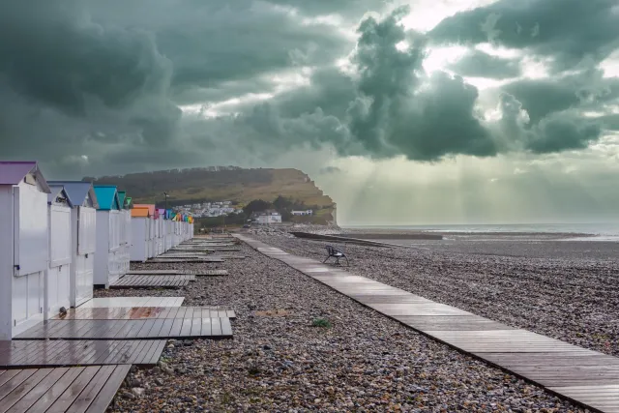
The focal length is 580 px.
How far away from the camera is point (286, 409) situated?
203 inches

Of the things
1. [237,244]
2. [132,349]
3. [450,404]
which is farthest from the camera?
[237,244]

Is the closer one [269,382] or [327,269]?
[269,382]

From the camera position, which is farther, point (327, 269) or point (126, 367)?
point (327, 269)

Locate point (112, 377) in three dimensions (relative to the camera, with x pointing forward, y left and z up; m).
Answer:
(5.77, 1.97, -1.71)

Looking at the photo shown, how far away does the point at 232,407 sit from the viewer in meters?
5.20

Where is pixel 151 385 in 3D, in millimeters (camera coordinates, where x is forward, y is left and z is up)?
(5793, 1589, -1798)

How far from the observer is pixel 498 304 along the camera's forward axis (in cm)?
1225

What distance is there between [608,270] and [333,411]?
2024cm

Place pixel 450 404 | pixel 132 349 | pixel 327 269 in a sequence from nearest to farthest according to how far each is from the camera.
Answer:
1. pixel 450 404
2. pixel 132 349
3. pixel 327 269

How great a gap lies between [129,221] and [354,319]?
1049 cm

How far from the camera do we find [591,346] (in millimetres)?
7844

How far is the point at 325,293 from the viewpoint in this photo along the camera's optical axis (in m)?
13.5

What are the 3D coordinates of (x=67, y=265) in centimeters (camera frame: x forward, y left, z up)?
(1047, 440, -107)

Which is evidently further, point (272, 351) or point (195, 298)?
point (195, 298)

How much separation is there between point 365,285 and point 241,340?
24.5ft

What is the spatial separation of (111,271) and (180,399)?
402 inches

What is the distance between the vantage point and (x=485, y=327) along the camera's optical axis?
9.10 meters

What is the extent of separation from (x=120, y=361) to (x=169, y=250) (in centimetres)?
2783

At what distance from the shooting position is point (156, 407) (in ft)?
17.0

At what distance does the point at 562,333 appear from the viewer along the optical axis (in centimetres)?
887

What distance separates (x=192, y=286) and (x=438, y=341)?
27.2ft

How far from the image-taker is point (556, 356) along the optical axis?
7.06m
